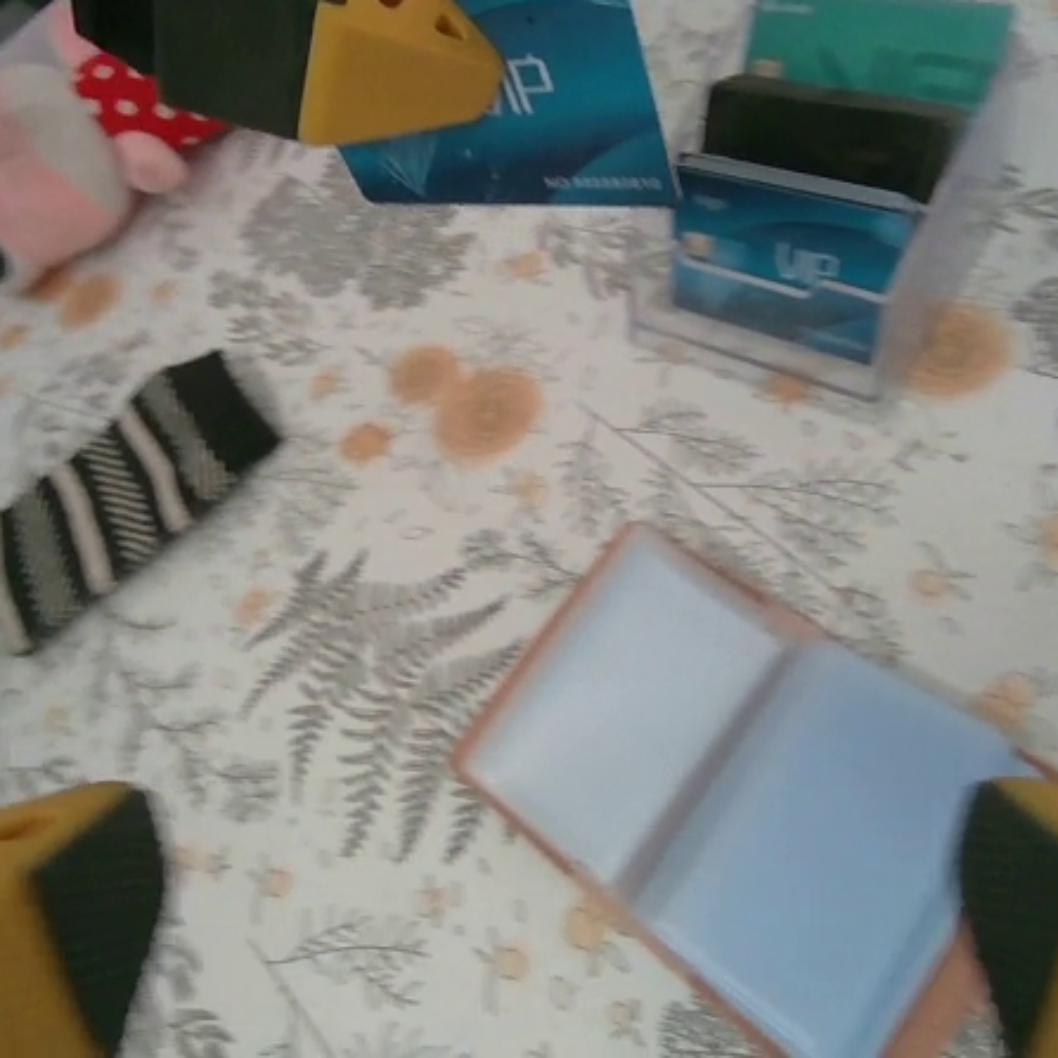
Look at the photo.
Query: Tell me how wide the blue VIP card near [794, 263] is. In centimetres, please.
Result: 5.3
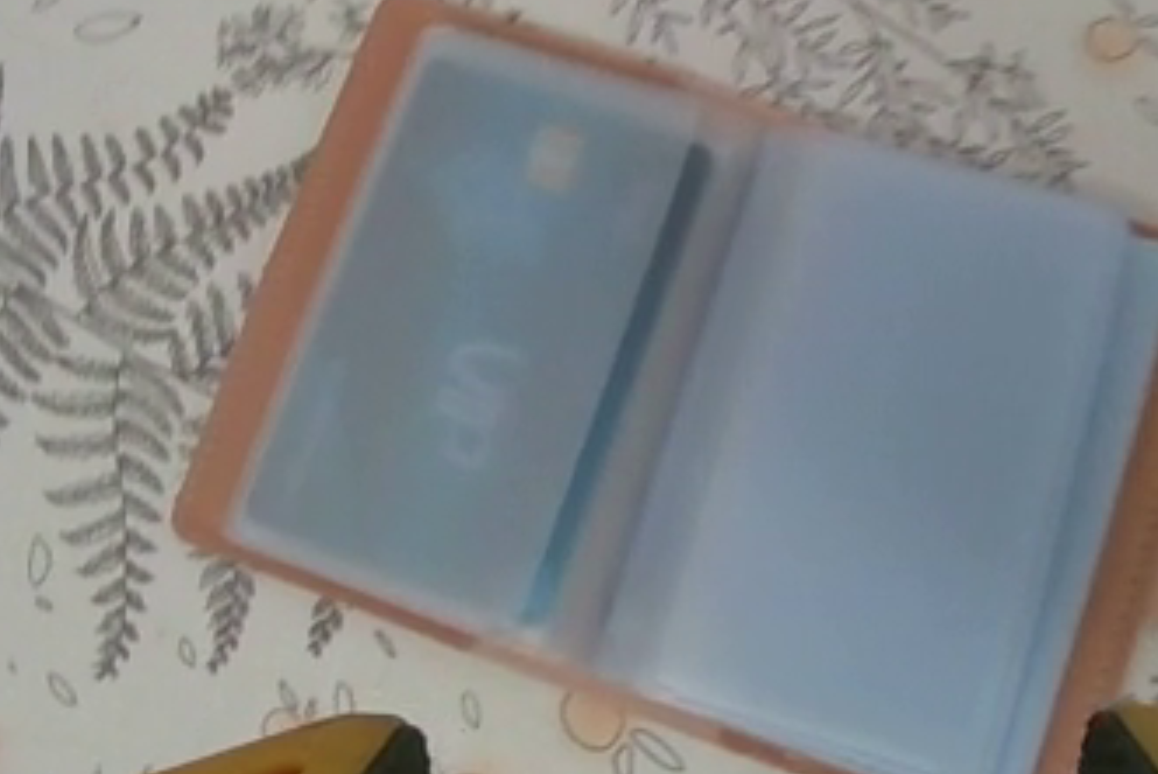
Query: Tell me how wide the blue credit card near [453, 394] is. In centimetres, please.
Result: 5.6
